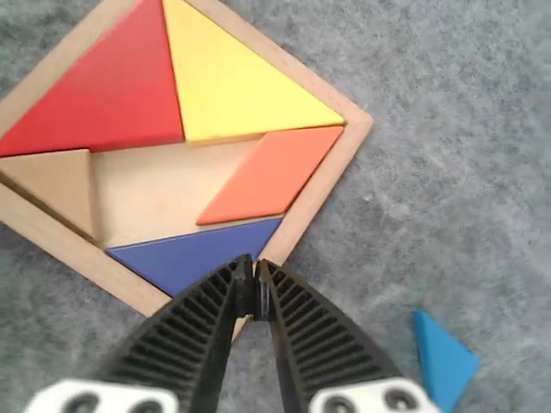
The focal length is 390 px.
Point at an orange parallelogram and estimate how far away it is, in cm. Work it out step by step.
Pixel: (270, 172)
Endpoints: (247, 157), (295, 195)
Apparent size = sqrt((295 - 247)^2 + (195 - 157)^2) = 61 px
Physical size ≈ 2.6 cm
Distance = focal length * physical size / apparent size = 390 * 2.6 / 61 = 16.6 cm
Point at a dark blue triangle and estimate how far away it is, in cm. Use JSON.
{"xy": [194, 253], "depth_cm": 15.0}
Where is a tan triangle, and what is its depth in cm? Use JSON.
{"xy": [56, 185], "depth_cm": 14.2}
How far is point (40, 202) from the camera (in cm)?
14.0
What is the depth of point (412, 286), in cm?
17.7
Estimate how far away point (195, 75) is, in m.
0.16
